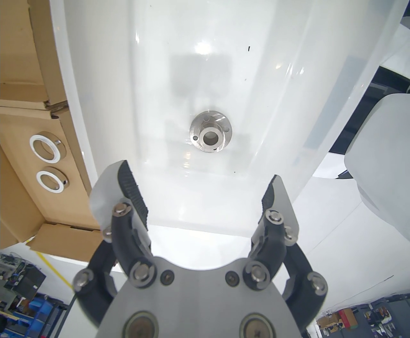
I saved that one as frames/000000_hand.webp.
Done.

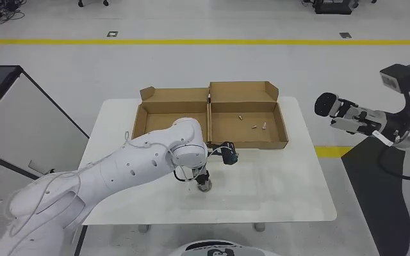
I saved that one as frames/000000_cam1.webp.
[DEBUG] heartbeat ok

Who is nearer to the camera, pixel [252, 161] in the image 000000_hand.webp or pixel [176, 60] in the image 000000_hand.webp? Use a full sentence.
Of pixel [176, 60] in the image 000000_hand.webp and pixel [252, 161] in the image 000000_hand.webp, the one nearer the lens is pixel [176, 60] in the image 000000_hand.webp.
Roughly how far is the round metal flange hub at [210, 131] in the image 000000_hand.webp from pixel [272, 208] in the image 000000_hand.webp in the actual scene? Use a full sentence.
From the round metal flange hub at [210, 131] in the image 000000_hand.webp to pixel [272, 208] in the image 000000_hand.webp it is 119 mm.
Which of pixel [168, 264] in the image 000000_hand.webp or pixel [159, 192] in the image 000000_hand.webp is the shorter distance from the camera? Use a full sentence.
Measured from the camera, the closer of pixel [168, 264] in the image 000000_hand.webp and pixel [159, 192] in the image 000000_hand.webp is pixel [168, 264] in the image 000000_hand.webp.
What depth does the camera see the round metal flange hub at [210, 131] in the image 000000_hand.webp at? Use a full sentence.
The camera is separated from the round metal flange hub at [210, 131] in the image 000000_hand.webp by 184 mm.
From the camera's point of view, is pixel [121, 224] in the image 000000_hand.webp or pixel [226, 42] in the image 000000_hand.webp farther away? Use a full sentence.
Checking pixel [226, 42] in the image 000000_hand.webp against pixel [121, 224] in the image 000000_hand.webp, the farther from the camera turns out to be pixel [226, 42] in the image 000000_hand.webp.
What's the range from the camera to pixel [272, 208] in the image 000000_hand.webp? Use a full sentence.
The depth of pixel [272, 208] in the image 000000_hand.webp is 92 mm.
